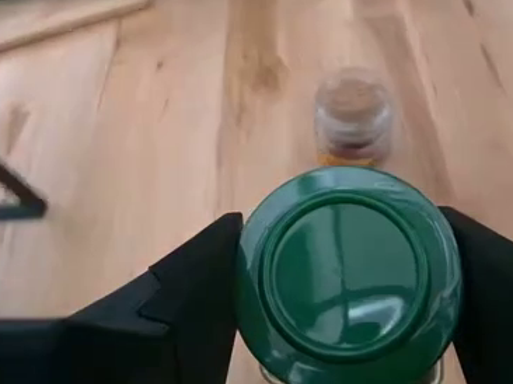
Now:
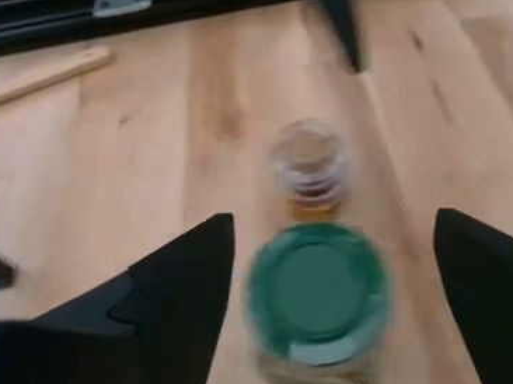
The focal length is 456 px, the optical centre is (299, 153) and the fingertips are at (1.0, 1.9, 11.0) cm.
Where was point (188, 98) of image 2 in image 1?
[226, 47]
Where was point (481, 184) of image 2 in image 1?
out of view
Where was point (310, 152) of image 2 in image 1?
[355, 99]
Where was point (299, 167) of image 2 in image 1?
[342, 115]
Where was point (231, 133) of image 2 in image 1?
[268, 85]
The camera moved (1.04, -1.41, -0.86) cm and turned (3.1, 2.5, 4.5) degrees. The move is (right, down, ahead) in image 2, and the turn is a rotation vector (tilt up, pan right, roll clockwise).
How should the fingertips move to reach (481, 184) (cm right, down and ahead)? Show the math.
In image 1: out of view, so can't triangulate
Estimated depth ≈ 27.2 cm
Right of the camera = (x − centre x) × depth / focal length = (481 − 299) × 27.2 / 456 = 10.9 cm
Down from the camera = (y − centre y) × depth / focal length = (184 − 153) × 27.2 / 456 = 1.8 cm
Offset = (right, down, depth) − fingertips = (10.9, 1.8, 27.2) − (1.0, 1.9, 11.0) = (9.9, -0.1, 16.2) cm
Is that point where the fingertips would close? no
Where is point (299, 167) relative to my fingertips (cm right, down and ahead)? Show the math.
In image 1: (342, 115)
Lens distortion: small
Without the rotation = (342, 115) rotated by (-3.1, -2.5, -4.5) degrees = (320, 137)
Parallax in y = 137 − 167 = -30 px
Pixels from centre = 137 − 153 = -16 px
Depth = (focal length × move down − pixels from centre × move ahead) / parallax = (456 × (-1.41) − (-16) × (-0.86)) / (-30) = (-642.96 − 13.76) / (-30) = -656.72 / (-30) = 21.9 cm
Right of the camera = (x − centre x) × depth / focal length = (299 − 299) × 21.9 / 456 = 0.0 cm
Down from the camera = (y − centre y) × depth / focal length = (167 − 153) × 21.9 / 456 = 0.7 cm
Offset = (right, down, depth) − fingertips = (0.0, 0.7, 21.9) − (1.0, 1.9, 11.0) = (-1.0, -1.2, 10.9) cm
Is that point where the fingertips would close? no
